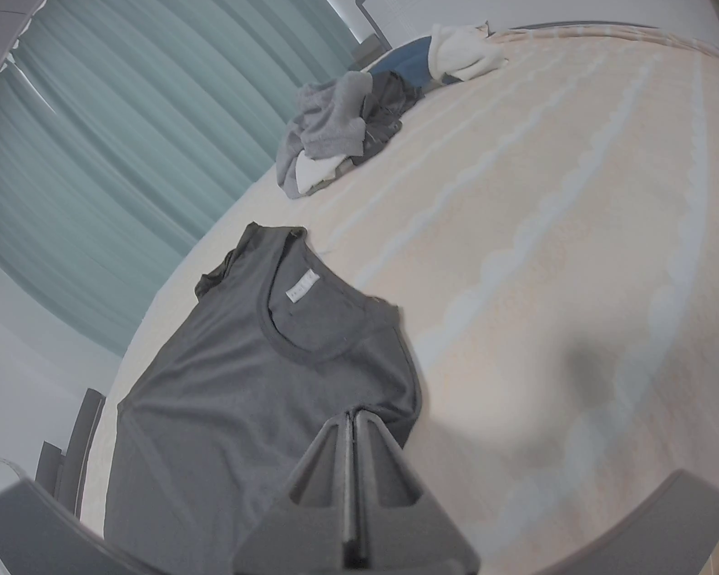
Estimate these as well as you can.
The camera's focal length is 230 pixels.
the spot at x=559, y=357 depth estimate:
7.4 cm
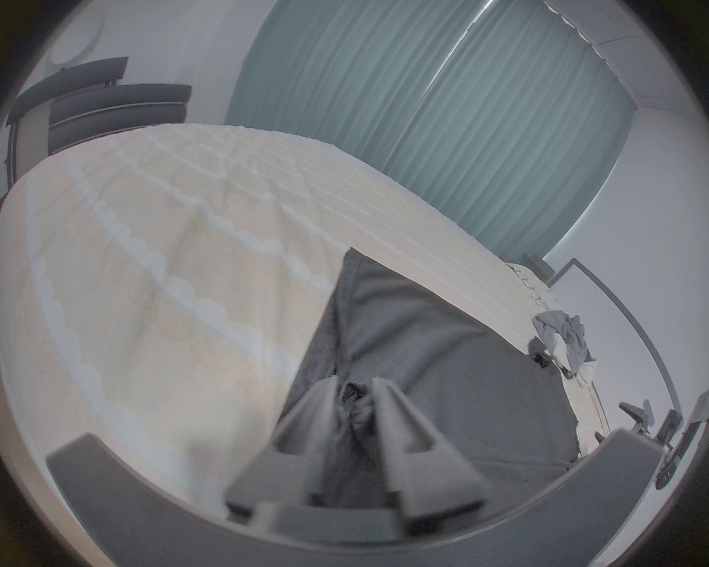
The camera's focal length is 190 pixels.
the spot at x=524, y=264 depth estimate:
140.8 cm
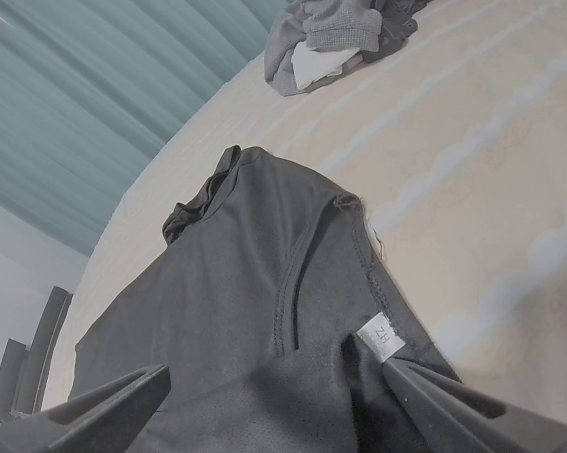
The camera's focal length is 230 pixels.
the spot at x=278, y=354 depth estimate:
12.0 cm
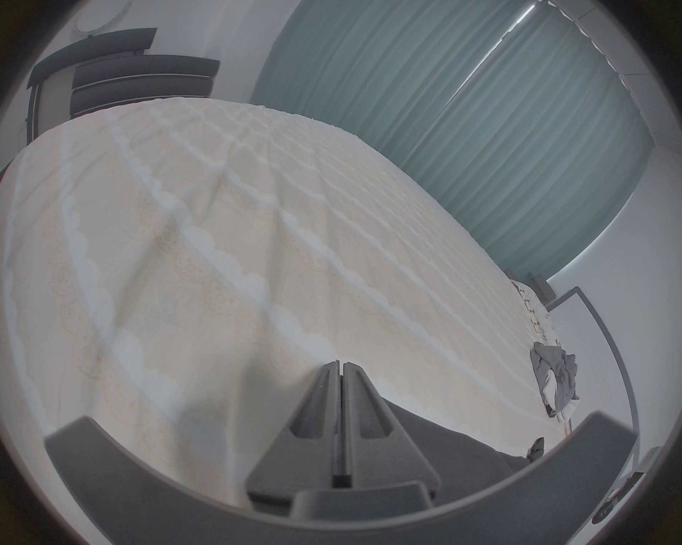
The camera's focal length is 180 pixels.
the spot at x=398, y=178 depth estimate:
70.0 cm
